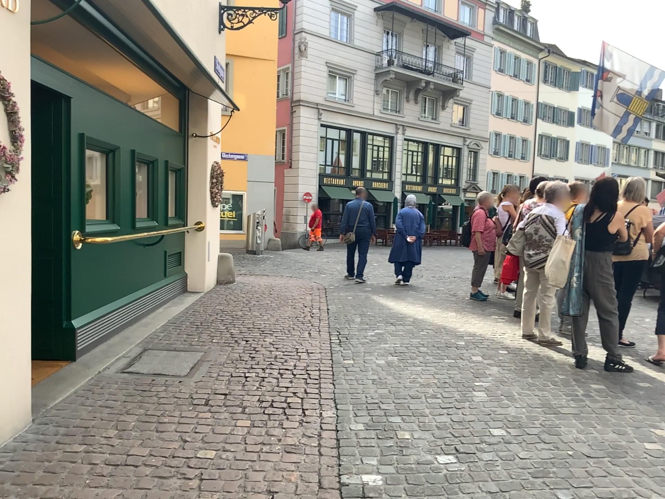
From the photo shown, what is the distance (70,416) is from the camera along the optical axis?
332cm

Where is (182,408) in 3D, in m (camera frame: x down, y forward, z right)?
(1.01, 3.55, -0.93)

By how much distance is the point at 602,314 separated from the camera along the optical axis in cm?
461

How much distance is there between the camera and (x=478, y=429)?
3.30 meters

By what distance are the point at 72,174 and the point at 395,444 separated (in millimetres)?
3105

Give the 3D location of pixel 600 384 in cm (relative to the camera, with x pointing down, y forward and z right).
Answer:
(101, 414, 204)

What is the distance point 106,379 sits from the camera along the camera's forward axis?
4012mm

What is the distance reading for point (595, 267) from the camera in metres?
4.56

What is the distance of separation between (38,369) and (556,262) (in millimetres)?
4275

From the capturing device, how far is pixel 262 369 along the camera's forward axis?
447 cm

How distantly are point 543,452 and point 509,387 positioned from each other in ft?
3.59

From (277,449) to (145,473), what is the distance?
705 millimetres

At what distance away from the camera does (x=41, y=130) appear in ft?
13.2

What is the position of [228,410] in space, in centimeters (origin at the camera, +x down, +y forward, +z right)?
(103, 355, -63)

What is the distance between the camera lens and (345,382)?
14.0ft

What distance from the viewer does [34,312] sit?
418cm

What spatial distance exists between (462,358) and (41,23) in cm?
392

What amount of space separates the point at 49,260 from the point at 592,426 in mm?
3951
